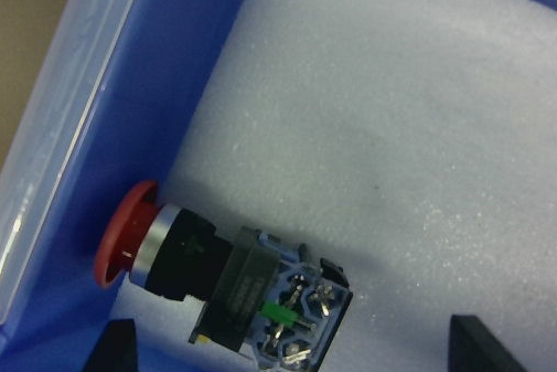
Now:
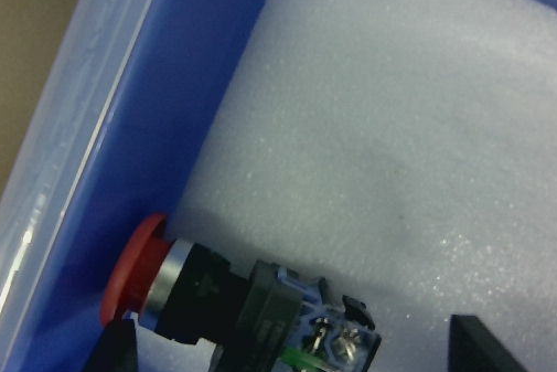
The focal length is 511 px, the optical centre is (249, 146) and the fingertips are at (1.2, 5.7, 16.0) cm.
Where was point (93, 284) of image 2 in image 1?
[87, 244]
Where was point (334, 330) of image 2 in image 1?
[310, 286]
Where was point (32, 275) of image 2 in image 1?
[31, 235]
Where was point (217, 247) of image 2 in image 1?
[204, 213]
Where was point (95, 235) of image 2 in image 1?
[89, 199]
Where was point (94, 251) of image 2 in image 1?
[88, 215]
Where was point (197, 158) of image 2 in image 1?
[187, 130]
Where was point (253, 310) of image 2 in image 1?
[234, 268]
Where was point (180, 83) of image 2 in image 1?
[168, 60]
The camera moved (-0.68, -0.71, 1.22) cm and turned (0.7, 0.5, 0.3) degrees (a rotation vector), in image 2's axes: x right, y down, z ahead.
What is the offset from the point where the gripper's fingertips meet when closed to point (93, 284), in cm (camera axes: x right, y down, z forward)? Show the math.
Same point in image 1: (87, 244)
Lens distortion: small
Corrected for the turn = (87, 244) rotated by (-0.7, -0.5, -0.3) degrees = (82, 252)
Disparity in y = 252 - 284 = -32 px
Pixels from centre = 252 - 146 = 106 px
Depth = (focal length × move down - pixels from centre × move ahead) / disparity = (511 × (-0.71) - 106 × 1.22) / (-32) = (-362.81 - 129.32) / (-32) = -492.13 / (-32) = 15.4 cm
Right of the camera = (x - centre x) × depth / focal length = (93 - 249) × 15.4 / 511 = -4.7 cm
Down from the camera = (y - centre y) × depth / focal length = (284 - 146) × 15.4 / 511 = 4.2 cm
From the fingertips = (right, down, depth) - fingertips = (-4.7, 4.2, 15.4) - (1.2, 5.7, 16.0) = (-5.9, -1.5, -0.6) cm
Would closing now pinch that exact spot? no
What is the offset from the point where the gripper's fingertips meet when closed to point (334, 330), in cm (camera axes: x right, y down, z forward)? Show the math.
Same point in image 1: (310, 286)
Lens distortion: small
Corrected for the turn = (310, 286) rotated by (-0.7, -0.5, -0.3) degrees = (306, 292)
Disparity in y = 292 - 330 = -38 px
Pixels from centre = 292 - 146 = 146 px
Depth = (focal length × move down - pixels from centre × move ahead) / disparity = (511 × (-0.71) - 146 × 1.22) / (-38) = (-362.81 - 178.12) / (-38) = -540.93 / (-38) = 14.2 cm
Right of the camera = (x - centre x) × depth / focal length = (334 - 249) × 14.2 / 511 = 2.4 cm
Down from the camera = (y - centre y) × depth / focal length = (330 - 146) × 14.2 / 511 = 5.1 cm
From the fingertips = (right, down, depth) - fingertips = (2.4, 5.1, 14.2) - (1.2, 5.7, 16.0) = (1.2, -0.6, -1.8) cm
Would closing now pinch that exact spot? yes
